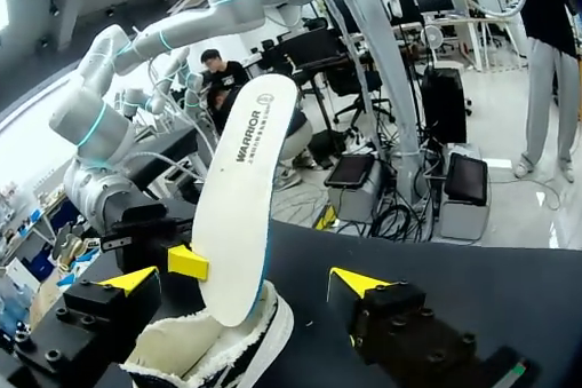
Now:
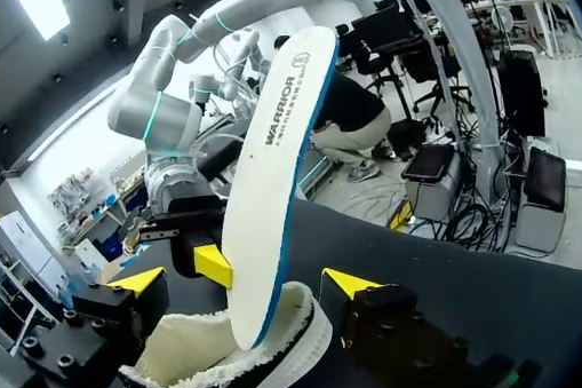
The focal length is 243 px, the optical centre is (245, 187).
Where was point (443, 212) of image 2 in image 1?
[366, 214]
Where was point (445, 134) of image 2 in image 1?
[366, 144]
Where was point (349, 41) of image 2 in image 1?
[272, 55]
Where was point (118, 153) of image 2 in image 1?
[41, 166]
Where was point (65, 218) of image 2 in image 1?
out of view
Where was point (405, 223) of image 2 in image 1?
[329, 226]
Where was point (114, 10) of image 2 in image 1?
[50, 14]
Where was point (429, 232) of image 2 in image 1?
[354, 232]
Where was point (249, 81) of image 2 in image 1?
[173, 94]
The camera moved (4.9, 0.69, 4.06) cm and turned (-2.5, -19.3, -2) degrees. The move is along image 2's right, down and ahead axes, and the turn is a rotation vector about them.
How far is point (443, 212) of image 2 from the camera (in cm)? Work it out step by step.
Match in image 1: (366, 214)
Lens distortion: too large to triangulate
Estimated depth ~ 77.0 cm
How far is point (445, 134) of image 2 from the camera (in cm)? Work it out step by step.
Match in image 1: (366, 144)
Lens distortion: too large to triangulate
Estimated depth ~ 84.0 cm
